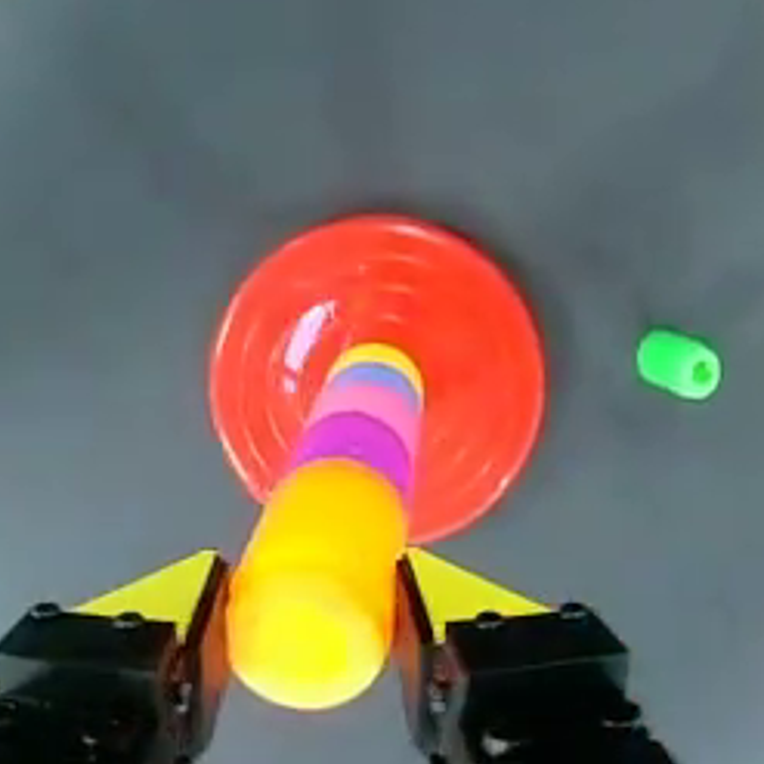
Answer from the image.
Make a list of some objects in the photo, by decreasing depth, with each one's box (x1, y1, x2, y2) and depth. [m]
1. red plate: [210, 217, 544, 544], 0.309 m
2. green cylinder: [637, 328, 721, 402], 0.281 m

